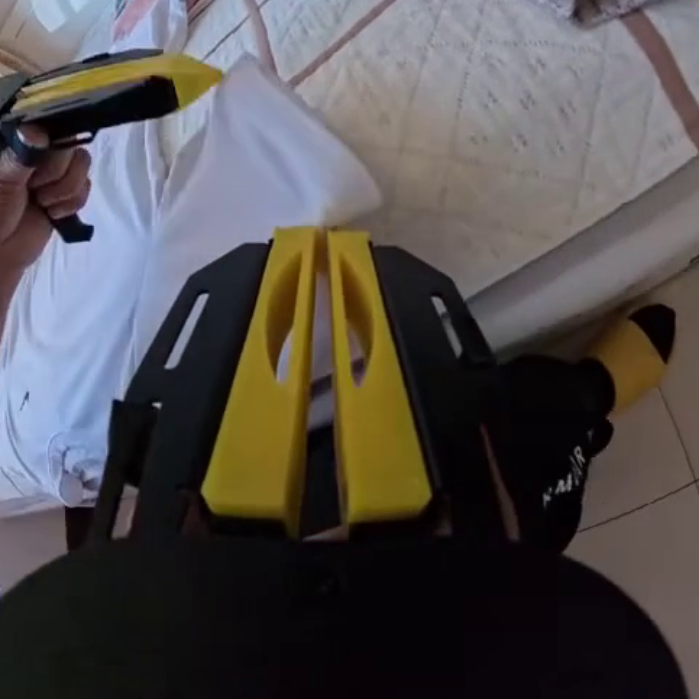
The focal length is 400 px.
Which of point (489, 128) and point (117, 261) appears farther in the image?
point (117, 261)

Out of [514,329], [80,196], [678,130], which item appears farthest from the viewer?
[514,329]

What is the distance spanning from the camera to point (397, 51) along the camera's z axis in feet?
0.605

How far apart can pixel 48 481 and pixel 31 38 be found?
241.4cm

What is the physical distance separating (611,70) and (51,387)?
0.561m

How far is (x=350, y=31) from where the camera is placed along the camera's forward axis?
21.0 centimetres

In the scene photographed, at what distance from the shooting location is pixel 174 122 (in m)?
0.345

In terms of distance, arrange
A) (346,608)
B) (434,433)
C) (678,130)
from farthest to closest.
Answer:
(678,130), (434,433), (346,608)

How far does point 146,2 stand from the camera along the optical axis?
0.500 m

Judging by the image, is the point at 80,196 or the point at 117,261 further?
the point at 117,261

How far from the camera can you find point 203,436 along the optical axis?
69mm

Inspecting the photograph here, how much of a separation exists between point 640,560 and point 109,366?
778 millimetres

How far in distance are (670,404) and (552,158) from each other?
23.32 inches

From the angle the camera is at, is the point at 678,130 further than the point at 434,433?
Yes

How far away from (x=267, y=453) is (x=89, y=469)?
0.492 metres

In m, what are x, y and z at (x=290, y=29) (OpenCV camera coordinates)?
(-0.046, -0.254, 0.257)

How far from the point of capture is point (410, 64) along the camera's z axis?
17.9cm

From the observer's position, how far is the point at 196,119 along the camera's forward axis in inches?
12.31

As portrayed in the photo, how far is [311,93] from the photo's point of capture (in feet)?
0.716

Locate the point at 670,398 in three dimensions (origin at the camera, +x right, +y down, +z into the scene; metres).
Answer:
(0.513, 0.097, 0.537)

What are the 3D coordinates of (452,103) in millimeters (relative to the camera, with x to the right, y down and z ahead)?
(51, -116, 168)

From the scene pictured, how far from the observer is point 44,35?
1.347 m

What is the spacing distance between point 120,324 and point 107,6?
222.4 cm
